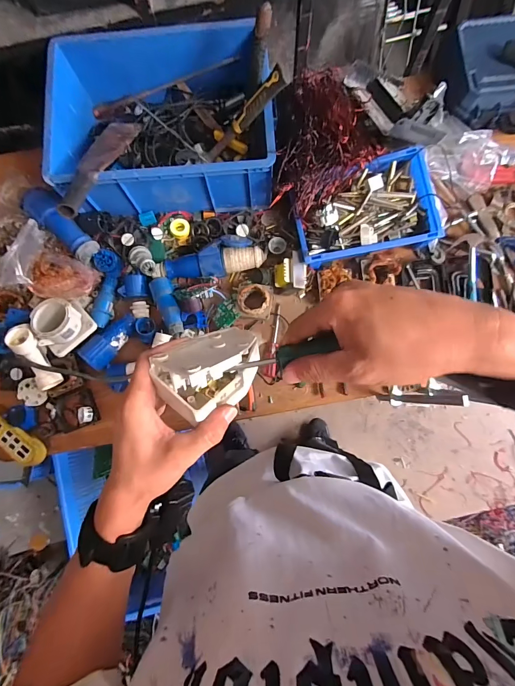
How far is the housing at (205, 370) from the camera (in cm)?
30.0
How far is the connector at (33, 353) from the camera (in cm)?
73.8
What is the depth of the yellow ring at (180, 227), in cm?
84.8
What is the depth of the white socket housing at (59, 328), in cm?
76.0
